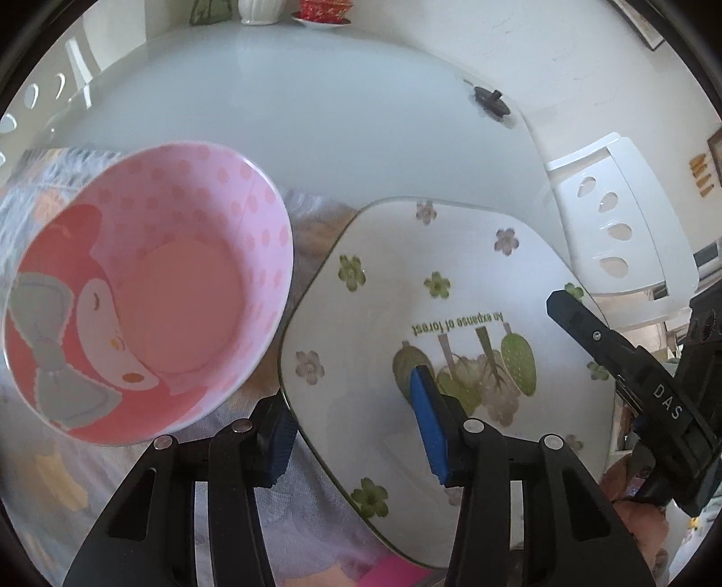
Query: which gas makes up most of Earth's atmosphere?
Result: Nitrogen
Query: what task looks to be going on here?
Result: Handling tableware with grippers
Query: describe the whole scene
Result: A wrist or handheld camera looks down at a pale table partly covered with a patterned cloth. A pink cartoon bowl sits on the left, and a white plate with flower and tree prints is next to it, with black gripper fingers in front. Some small items stand at the far edge of the table, and a white chair is off to the right.
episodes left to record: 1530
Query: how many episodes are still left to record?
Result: 1530 episodes
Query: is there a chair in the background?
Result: Yes, a white one
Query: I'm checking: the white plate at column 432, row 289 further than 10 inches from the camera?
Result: no
